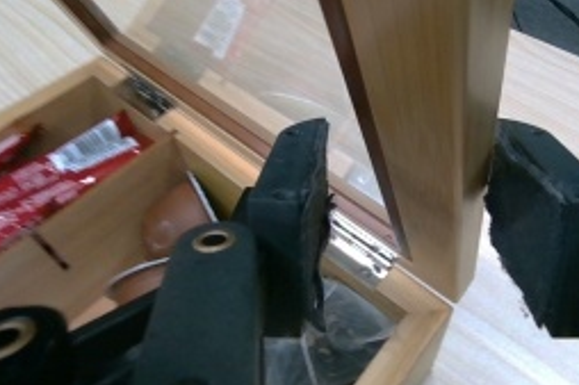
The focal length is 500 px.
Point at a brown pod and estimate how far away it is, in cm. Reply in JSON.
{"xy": [176, 213], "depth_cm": 22.6}
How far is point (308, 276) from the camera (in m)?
0.078
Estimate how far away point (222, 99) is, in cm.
23.6
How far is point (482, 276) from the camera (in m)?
0.267
